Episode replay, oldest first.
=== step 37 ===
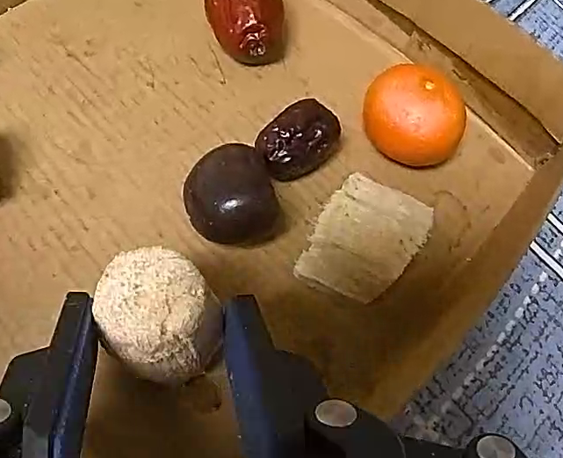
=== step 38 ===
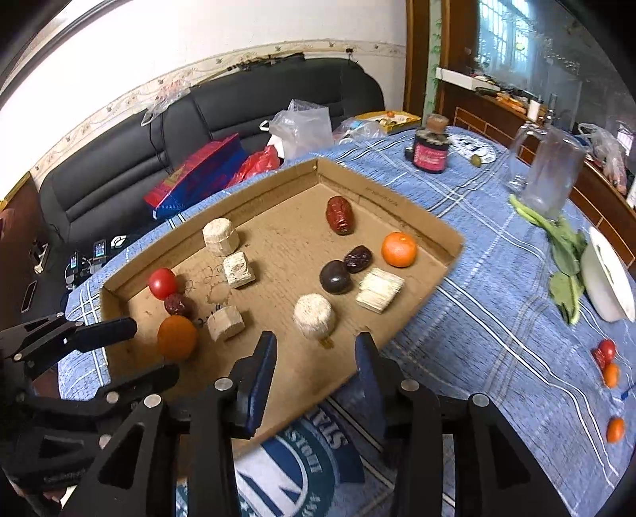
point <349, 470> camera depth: 12.1 cm
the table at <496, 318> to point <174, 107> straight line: 114.5 cm
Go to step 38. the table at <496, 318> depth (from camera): 17.5 cm
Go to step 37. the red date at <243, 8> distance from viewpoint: 16.9 cm
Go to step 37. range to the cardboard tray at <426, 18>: 17.7 cm
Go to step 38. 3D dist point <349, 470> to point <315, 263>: 17.3 cm
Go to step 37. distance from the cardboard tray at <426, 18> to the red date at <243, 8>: 6.5 cm
